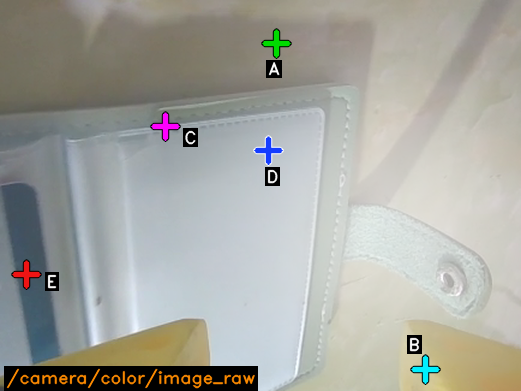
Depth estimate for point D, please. The camera is separated from point D by 11.5 centimetres.
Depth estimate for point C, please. The camera depth at point C is 9.8 centimetres.
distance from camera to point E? From the viewpoint of this photo, point E is 8.9 centimetres away.
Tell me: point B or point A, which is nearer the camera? Of point B and point A, the camera is closer to point B.
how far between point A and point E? The distance of point A from point E is about 7.3 centimetres.
